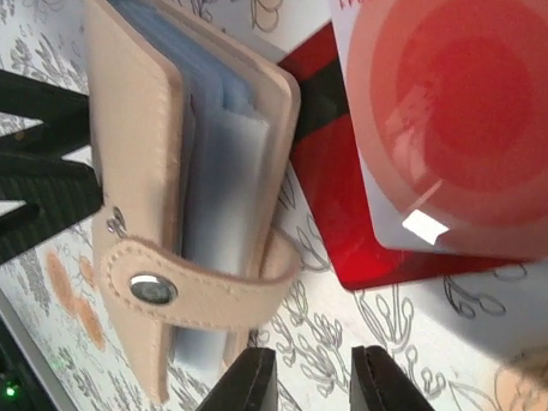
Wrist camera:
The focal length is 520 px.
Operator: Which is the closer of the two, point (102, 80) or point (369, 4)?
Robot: point (369, 4)
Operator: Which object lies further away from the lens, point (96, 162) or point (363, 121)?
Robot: point (96, 162)
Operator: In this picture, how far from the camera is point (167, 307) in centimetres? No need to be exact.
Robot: 11 cm
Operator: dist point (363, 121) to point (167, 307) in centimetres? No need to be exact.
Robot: 6 cm
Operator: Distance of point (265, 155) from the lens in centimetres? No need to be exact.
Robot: 11 cm
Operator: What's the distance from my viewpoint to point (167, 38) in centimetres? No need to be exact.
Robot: 12 cm
